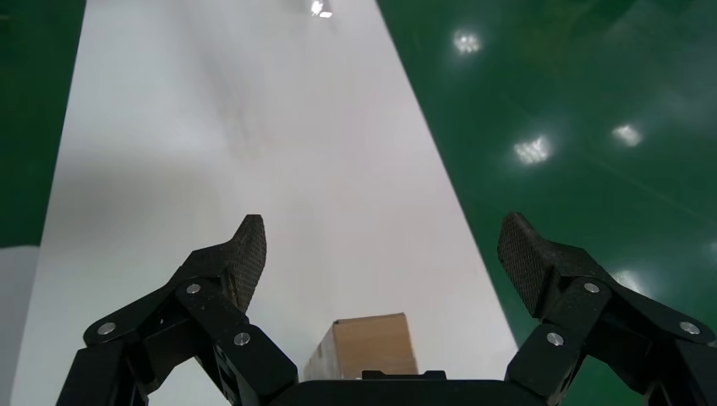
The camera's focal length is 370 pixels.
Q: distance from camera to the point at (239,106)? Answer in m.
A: 0.504 m
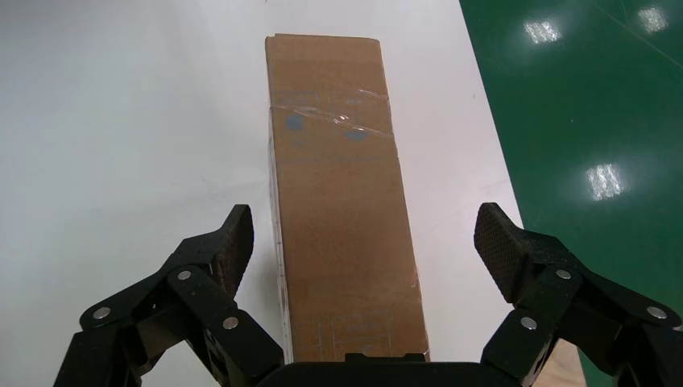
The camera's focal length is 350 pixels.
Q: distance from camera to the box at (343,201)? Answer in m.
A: 0.145 m
